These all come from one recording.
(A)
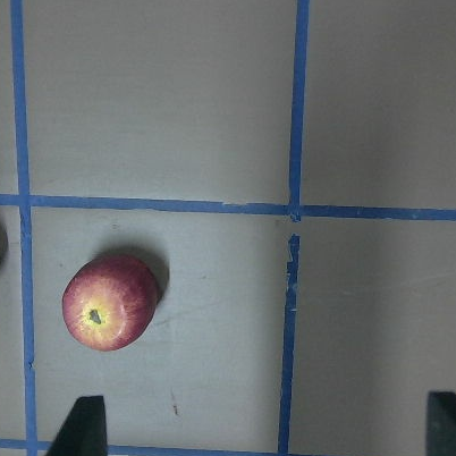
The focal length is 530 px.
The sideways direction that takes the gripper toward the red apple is left.
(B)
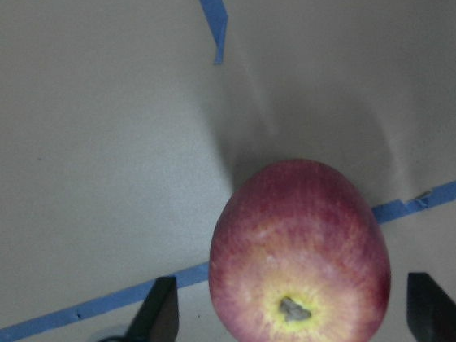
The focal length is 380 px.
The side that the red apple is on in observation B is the right.
